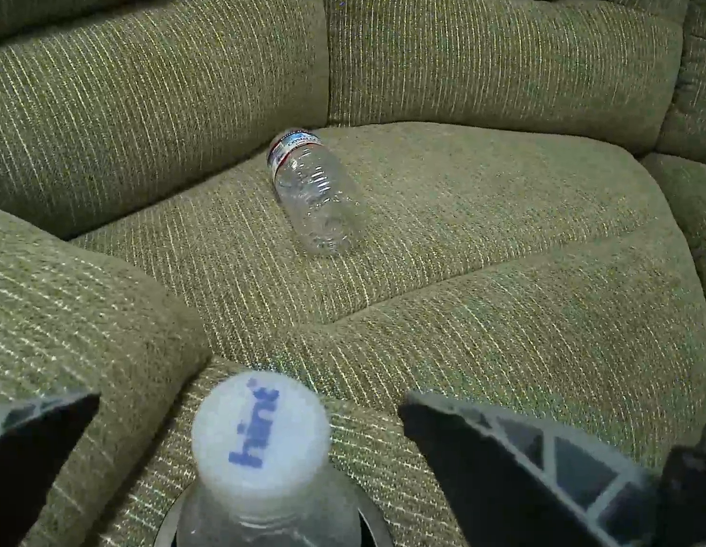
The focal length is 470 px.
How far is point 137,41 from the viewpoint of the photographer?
1.433 ft

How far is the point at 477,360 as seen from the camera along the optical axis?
36.8cm

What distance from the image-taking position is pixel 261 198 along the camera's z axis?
496 millimetres

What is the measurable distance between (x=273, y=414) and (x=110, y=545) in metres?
0.146

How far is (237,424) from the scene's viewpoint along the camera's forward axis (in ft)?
0.355

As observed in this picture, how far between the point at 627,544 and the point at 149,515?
0.676 ft

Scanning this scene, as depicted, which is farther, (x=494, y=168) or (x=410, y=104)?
(x=410, y=104)

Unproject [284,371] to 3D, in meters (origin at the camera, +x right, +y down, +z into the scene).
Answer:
(-0.046, 0.072, 0.335)

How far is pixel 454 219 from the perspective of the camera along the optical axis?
49.2 cm

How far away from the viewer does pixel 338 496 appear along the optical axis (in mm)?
156

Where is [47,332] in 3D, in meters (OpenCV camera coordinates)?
(-0.125, 0.025, 0.170)

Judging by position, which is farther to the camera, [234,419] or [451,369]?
[451,369]

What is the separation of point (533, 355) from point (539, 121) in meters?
0.501

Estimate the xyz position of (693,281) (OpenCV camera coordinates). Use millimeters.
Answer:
(368, 8, 503)

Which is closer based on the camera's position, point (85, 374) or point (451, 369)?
point (85, 374)

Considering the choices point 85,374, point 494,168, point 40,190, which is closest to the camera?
point 85,374

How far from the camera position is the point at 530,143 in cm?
70.8

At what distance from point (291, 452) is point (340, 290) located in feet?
1.006

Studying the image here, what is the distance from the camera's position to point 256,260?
0.412 m

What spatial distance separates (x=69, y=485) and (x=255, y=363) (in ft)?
0.617

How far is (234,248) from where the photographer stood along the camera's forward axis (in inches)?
16.75

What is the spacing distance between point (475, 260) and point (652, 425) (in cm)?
20.7

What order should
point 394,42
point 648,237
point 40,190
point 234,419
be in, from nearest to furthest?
1. point 234,419
2. point 40,190
3. point 648,237
4. point 394,42
